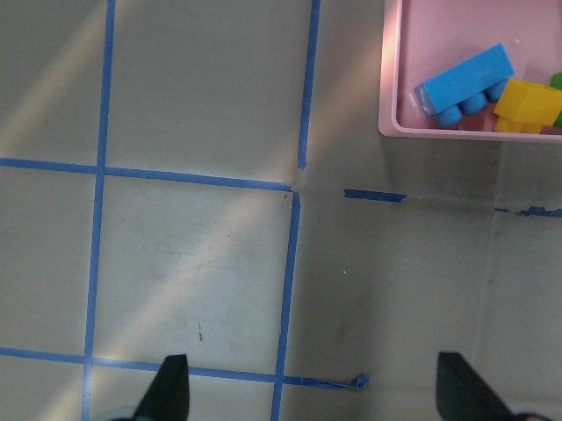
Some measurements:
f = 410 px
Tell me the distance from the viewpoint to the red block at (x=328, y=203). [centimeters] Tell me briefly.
I can't tell, because I don't see any red block.

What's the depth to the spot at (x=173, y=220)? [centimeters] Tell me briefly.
49.8 centimetres or so.

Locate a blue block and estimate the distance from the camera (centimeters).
(x=464, y=80), 45.0 centimetres

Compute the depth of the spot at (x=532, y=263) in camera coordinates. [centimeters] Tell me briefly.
Looks like 49.6 centimetres.

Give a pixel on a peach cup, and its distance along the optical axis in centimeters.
This image doesn't seem to have a peach cup in it.

